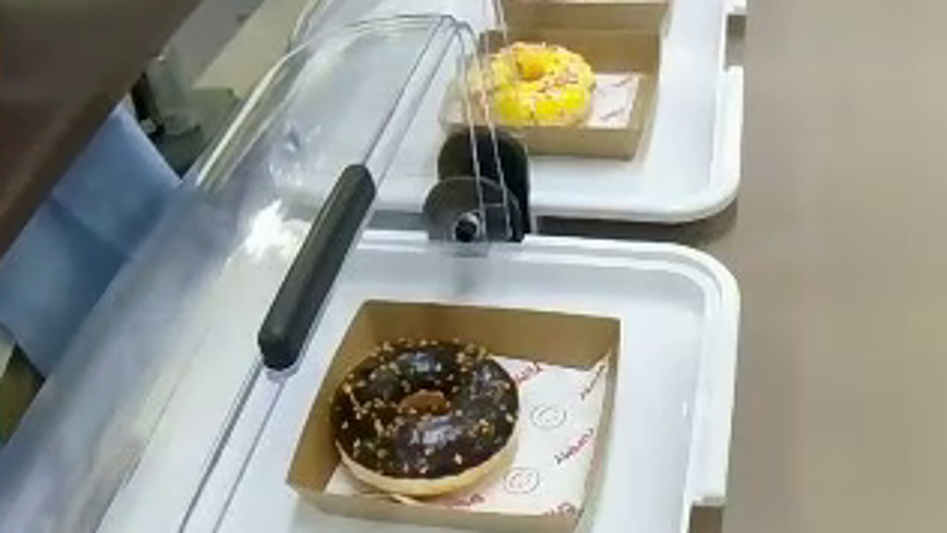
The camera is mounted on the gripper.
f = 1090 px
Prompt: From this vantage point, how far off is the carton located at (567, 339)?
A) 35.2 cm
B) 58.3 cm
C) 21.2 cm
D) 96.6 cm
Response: B

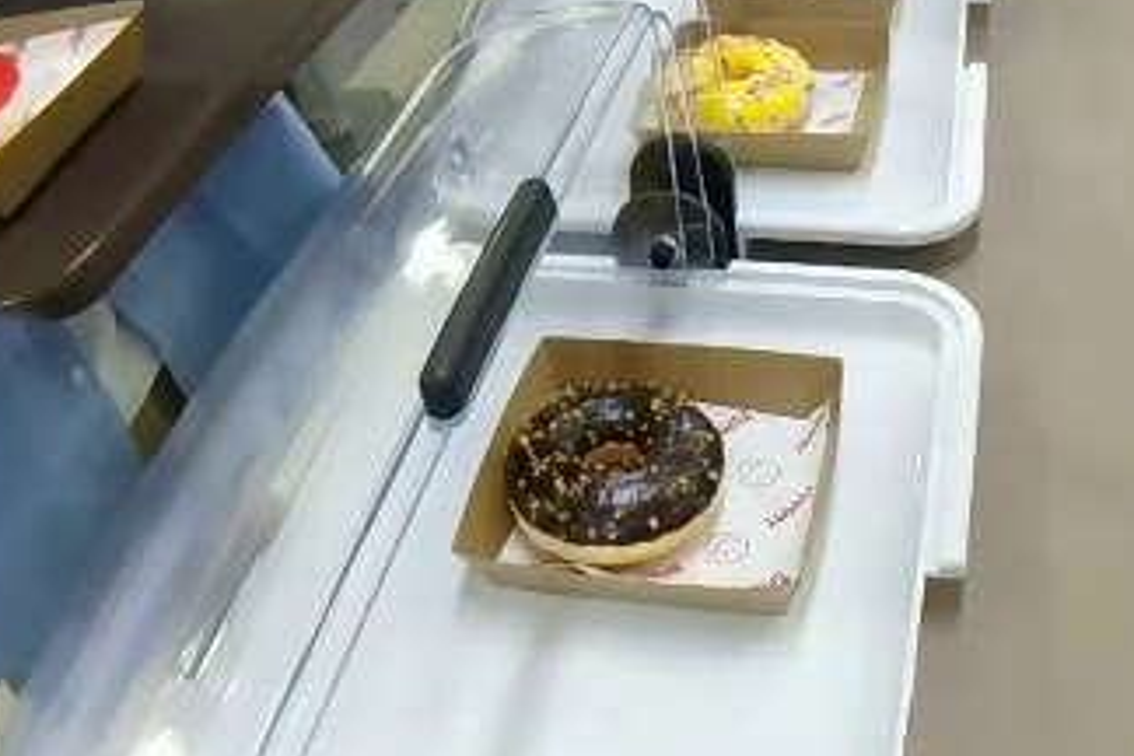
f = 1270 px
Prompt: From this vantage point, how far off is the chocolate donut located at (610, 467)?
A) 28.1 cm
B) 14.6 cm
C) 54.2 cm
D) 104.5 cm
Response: C

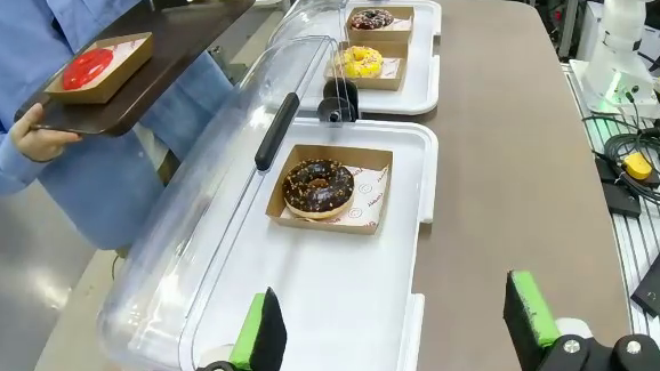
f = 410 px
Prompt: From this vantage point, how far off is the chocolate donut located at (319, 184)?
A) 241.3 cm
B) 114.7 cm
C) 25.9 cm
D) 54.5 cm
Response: D

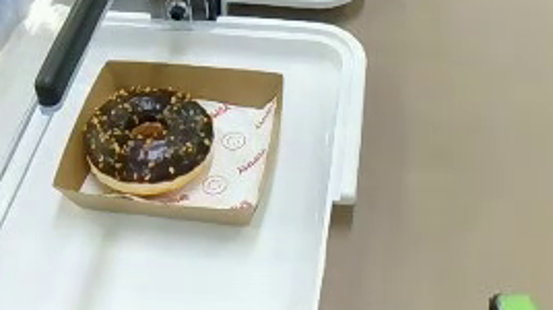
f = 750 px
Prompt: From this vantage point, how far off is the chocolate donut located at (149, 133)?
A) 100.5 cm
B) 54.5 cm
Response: B

